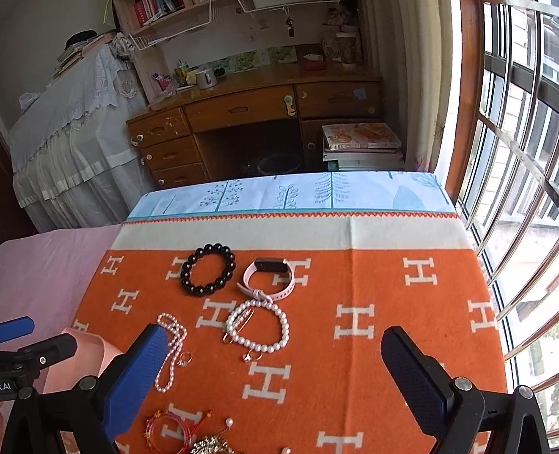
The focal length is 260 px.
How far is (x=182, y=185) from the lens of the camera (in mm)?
1356

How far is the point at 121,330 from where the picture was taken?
0.317m

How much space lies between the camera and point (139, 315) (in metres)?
0.334

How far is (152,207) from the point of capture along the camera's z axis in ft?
1.762

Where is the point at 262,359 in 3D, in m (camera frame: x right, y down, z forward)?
(-0.018, 0.148, 0.263)

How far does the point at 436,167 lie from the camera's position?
1.868 ft

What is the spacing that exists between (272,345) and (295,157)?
1.242 metres

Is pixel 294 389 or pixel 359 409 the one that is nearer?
pixel 359 409

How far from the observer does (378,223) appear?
37.9 cm

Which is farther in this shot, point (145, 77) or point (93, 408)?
point (145, 77)

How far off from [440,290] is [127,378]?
337 mm

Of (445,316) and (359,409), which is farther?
(445,316)

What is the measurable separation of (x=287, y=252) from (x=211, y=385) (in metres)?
0.208

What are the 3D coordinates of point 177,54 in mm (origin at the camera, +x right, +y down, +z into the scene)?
(-625, -1110, 1281)

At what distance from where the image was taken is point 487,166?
581 mm

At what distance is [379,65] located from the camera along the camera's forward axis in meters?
0.885

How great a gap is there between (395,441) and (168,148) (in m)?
1.372

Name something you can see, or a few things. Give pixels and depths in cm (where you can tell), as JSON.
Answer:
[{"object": "blanket", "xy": [368, 288], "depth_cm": 30.5}, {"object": "necklace", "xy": [172, 351]}]
